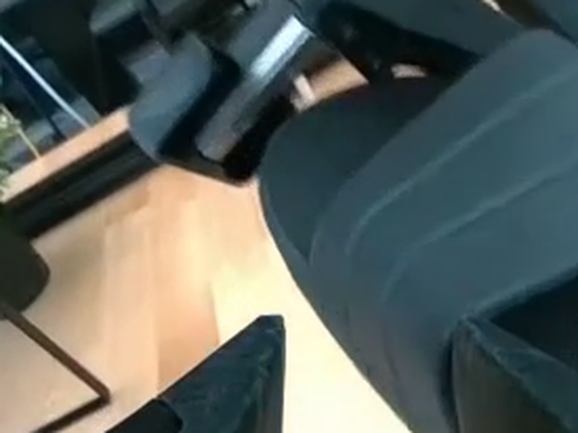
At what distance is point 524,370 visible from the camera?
0.08 metres

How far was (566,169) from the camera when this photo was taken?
0.377ft

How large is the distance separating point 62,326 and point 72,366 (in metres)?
0.12

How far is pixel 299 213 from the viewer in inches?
6.19

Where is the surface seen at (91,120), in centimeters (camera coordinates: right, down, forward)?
(-28.7, -13.9, 100.7)

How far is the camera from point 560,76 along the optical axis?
5.19 inches

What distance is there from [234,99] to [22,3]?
2.703ft

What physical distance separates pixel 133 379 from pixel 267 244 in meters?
0.13

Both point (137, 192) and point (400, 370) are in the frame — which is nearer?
point (400, 370)

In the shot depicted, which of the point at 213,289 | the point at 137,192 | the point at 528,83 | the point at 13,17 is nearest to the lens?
the point at 528,83

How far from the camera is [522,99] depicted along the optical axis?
13.1 centimetres

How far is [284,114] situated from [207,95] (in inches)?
0.97

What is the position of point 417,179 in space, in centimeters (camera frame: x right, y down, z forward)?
(2.4, -0.7, 12.9)

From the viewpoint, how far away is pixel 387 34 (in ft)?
0.58

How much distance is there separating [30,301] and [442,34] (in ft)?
1.71

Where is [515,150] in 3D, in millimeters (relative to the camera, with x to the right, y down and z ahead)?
(41, -12, 123)

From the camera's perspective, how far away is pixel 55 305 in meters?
0.59

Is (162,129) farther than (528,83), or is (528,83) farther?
(162,129)

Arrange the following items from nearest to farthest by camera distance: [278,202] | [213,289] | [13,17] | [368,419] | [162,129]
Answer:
1. [278,202]
2. [162,129]
3. [368,419]
4. [213,289]
5. [13,17]

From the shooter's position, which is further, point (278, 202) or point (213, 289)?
point (213, 289)

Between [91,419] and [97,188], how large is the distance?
0.29 m

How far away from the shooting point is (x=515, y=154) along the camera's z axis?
0.401ft

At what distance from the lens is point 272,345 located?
3.51 inches
